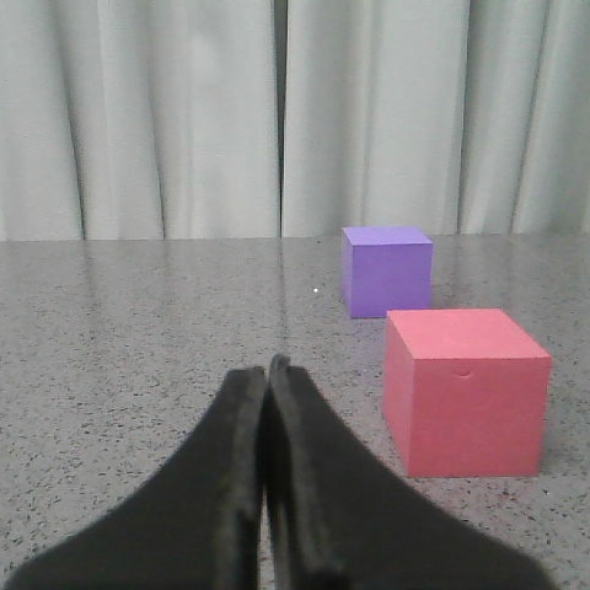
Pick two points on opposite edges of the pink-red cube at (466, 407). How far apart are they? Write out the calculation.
Real size ≈ 8.1 cm
Edge pixels: (466, 309), (466, 476)
Size in the image = 476 - 309 = 167 px
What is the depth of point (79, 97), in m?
0.701
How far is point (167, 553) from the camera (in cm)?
6.1
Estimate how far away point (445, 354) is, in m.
0.265
